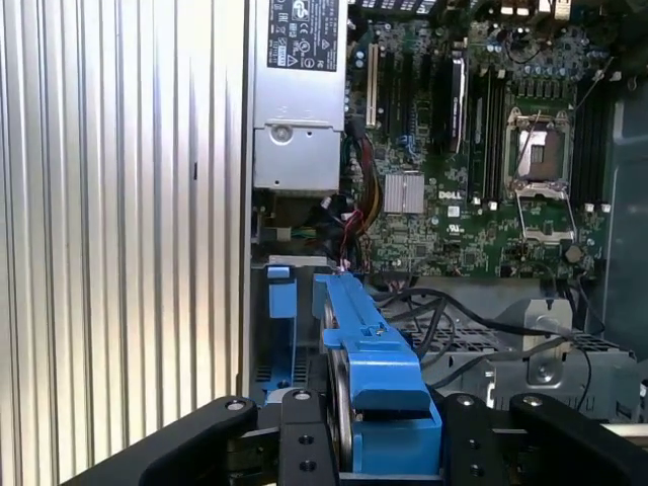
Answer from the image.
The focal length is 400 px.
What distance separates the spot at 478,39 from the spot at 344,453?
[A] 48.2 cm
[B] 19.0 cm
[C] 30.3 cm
[A] 48.2 cm

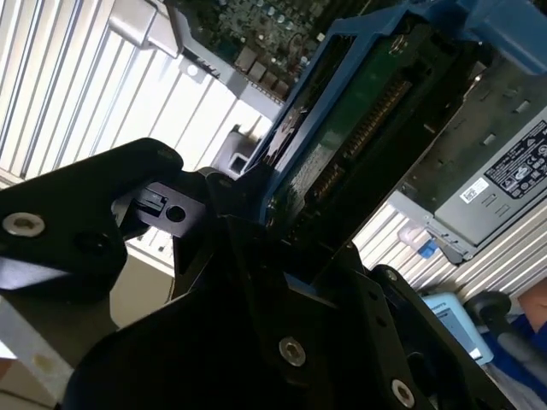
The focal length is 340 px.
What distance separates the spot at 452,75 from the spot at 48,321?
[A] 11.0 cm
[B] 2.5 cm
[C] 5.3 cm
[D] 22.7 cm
[A] 11.0 cm

